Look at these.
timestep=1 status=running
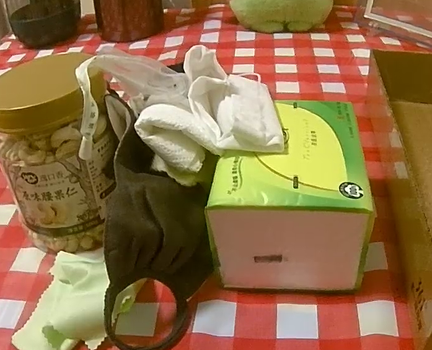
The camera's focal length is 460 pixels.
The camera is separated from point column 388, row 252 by 322 mm.
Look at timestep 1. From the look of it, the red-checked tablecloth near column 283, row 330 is 281 mm from the camera.
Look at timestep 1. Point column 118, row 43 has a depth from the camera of 711 mm.
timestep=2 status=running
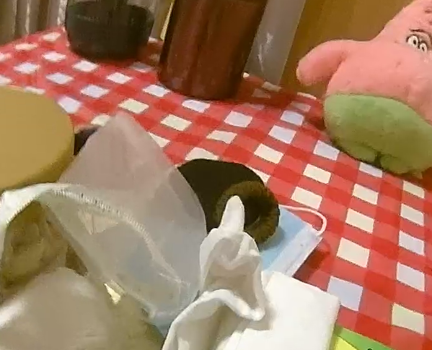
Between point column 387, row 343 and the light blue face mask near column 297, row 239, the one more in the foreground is point column 387, row 343.
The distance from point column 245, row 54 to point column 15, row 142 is 441 mm.
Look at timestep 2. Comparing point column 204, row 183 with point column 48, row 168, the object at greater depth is point column 204, row 183.
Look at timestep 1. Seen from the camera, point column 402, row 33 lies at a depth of 641 mm.
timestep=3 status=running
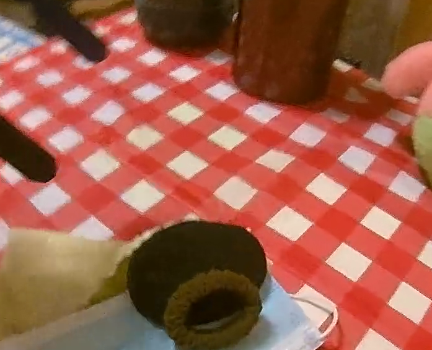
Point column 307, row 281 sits 305 mm from the camera.
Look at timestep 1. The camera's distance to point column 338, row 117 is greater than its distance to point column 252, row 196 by 64 mm.
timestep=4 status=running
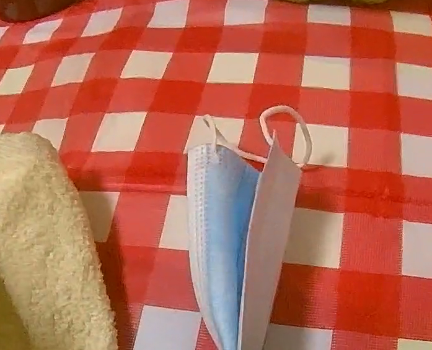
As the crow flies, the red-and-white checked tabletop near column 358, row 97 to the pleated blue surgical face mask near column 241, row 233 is 131 mm.
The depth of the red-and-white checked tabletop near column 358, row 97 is 242 mm.
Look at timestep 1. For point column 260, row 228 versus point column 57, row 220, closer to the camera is point column 260, row 228.
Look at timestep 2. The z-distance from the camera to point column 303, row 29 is 634 mm.
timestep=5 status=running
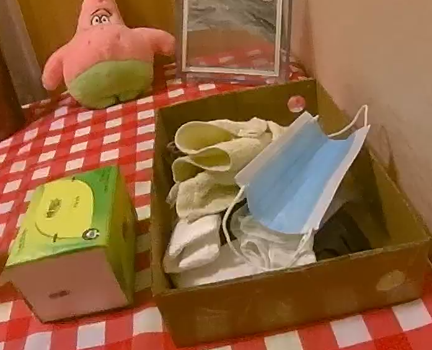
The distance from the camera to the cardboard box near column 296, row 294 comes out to 331 mm.
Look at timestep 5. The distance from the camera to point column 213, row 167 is 394 mm.
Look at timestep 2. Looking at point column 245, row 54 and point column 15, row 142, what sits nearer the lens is point column 15, row 142.
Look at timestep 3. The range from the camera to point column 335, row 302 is 294 mm.
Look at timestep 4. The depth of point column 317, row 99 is 246 mm.
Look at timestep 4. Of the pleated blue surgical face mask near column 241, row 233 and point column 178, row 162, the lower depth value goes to the pleated blue surgical face mask near column 241, row 233.
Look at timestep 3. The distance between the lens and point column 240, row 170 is 393 mm.
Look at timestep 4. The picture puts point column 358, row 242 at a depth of 194 mm.
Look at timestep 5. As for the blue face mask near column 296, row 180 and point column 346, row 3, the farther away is point column 346, row 3.
